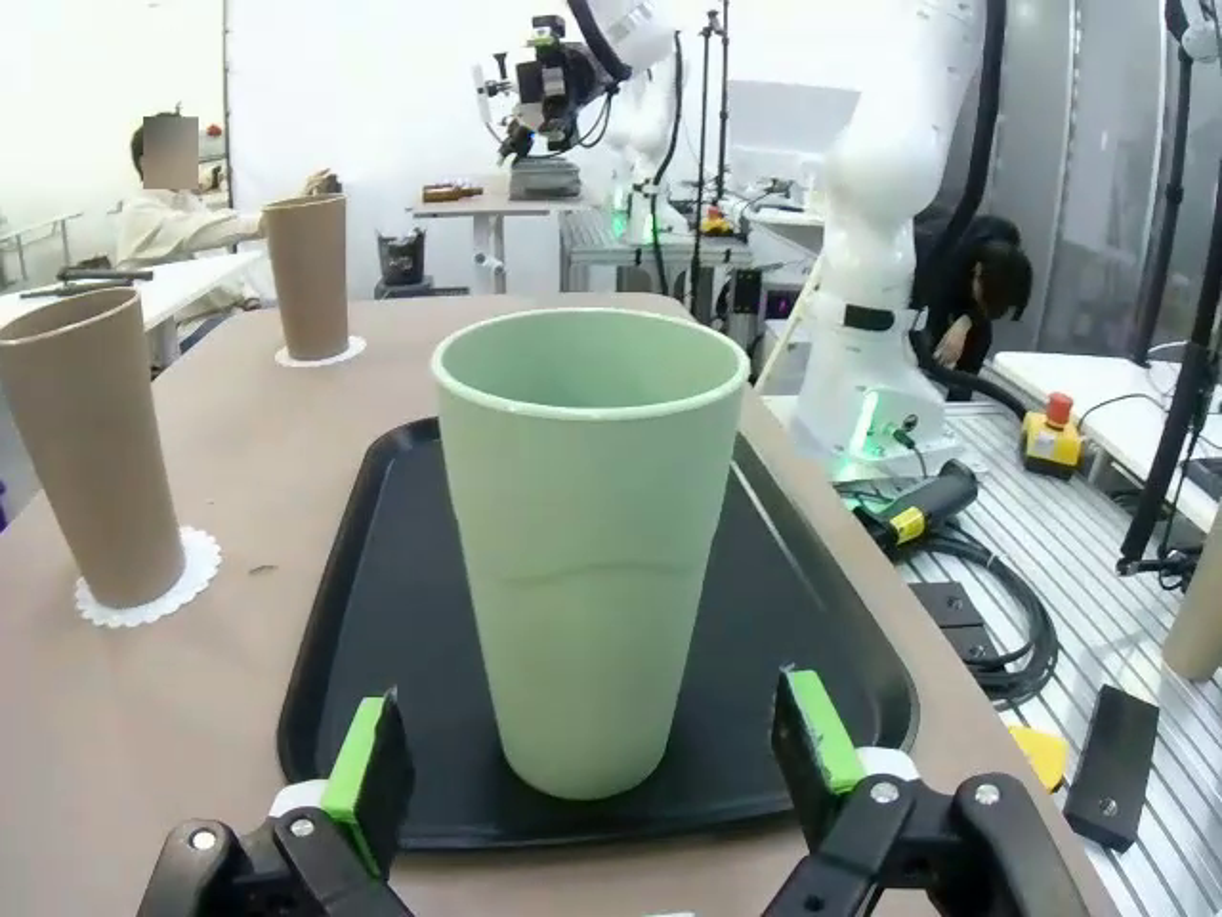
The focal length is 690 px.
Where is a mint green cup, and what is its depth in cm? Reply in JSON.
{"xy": [589, 554], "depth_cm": 17.0}
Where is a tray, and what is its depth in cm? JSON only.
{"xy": [384, 575], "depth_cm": 35.1}
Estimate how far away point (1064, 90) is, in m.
2.329
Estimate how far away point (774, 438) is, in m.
0.516
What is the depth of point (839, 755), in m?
0.110
